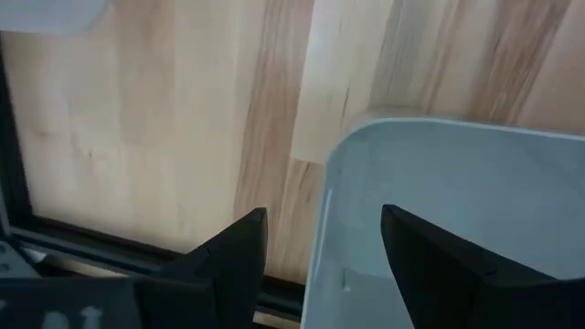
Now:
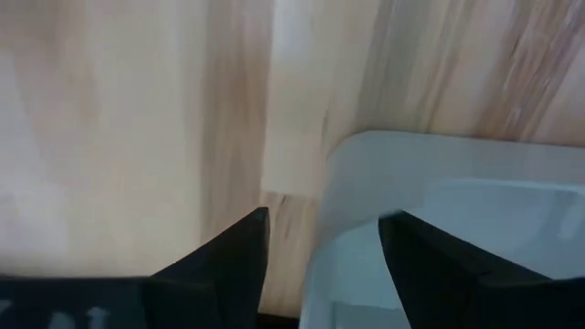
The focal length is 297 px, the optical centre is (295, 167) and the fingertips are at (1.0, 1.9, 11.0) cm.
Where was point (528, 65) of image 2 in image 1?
[509, 58]
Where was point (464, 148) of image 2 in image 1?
[457, 128]
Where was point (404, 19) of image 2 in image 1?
[409, 21]
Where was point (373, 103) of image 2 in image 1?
[384, 89]
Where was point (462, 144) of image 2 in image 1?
[456, 121]
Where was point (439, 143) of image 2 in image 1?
[436, 123]
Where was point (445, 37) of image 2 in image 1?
[441, 35]
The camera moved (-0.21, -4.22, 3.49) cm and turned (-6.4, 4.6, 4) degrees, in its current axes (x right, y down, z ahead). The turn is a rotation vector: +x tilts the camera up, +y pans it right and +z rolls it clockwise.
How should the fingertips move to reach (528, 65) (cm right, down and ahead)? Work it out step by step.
In image 1: (509, 58)
Lens distortion: small
Corrected for the turn = (509, 58) rotated by (6.4, -4.6, -4) degrees = (475, 11)
Disparity in y = 11 - 65 = -54 px
Pixels from centre = 11 - 167 = -156 px
Depth = (focal length * move down - pixels from centre * move ahead) / disparity = (297 * (-4.22) - (-156) * 3.49) / (-54) = (-1253.34 - (-544.44)) / (-54) = -708.9 / (-54) = 13.1 cm
Right of the camera ~ 10.4 cm
Down from the camera ~ -4.6 cm
Offset = (right, down, depth) - fingertips = (10.4, -4.6, 13.1) - (1.0, 1.9, 11.0) = (9.4, -6.5, 2.1) cm
Is that point where the fingertips would close? no
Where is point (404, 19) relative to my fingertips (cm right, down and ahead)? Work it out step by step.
In image 1: (409, 21)
Lens distortion: small
Corrected for the turn = (409, 21) rotated by (6.4, -4.6, -4) degrees = (377, -25)
Disparity in y = -25 - 19 = -44 px
Pixels from centre = -25 - 167 = -192 px
Depth = (focal length * move down - pixels from centre * move ahead) / disparity = (297 * (-4.22) - (-192) * 3.49) / (-44) = (-1253.34 - (-670.08)) / (-44) = -583.26 / (-44) = 13.3 cm
Right of the camera = (x - centre x) * depth / focal length = (404 - 295) * 13.3 / 297 = 4.9 cm
Down from the camera = (y - centre y) * depth / focal length = (19 - 167) * 13.3 / 297 = -6.6 cm
Offset = (right, down, depth) - fingertips = (4.9, -6.6, 13.3) - (1.0, 1.9, 11.0) = (3.9, -8.5, 2.3) cm
Is that point where the fingertips would close? no
